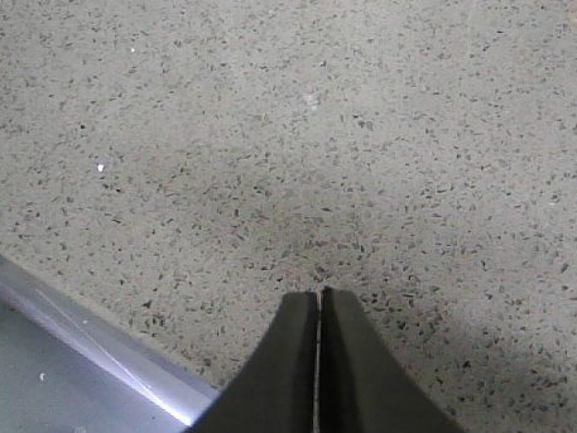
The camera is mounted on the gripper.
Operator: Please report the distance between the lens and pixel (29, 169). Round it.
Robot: Maybe 26 cm.
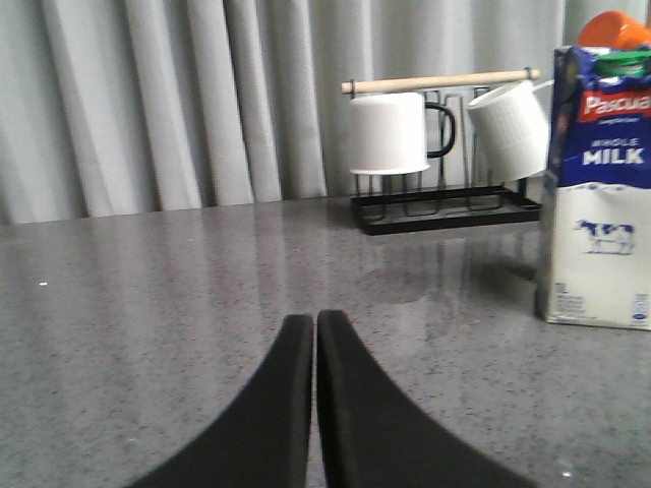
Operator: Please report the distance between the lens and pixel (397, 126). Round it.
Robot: Maybe 55 cm.
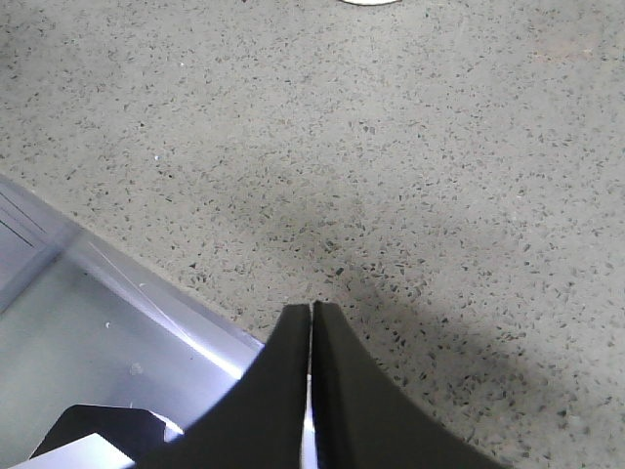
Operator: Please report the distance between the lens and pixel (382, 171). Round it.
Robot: Maybe 24 cm.
